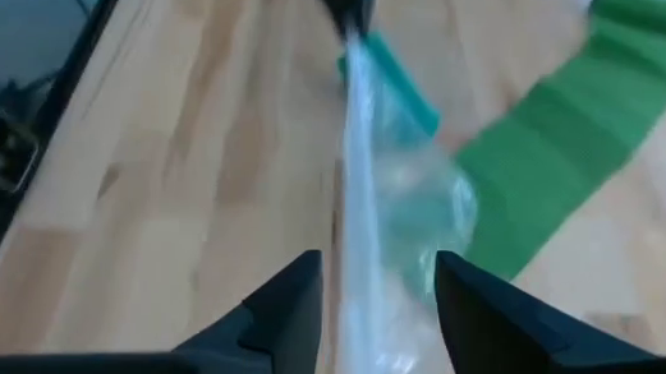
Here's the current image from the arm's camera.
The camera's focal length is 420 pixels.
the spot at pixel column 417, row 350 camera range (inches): 10.2
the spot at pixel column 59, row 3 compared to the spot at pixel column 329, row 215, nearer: spot at pixel column 329, row 215
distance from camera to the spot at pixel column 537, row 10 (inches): 18.3
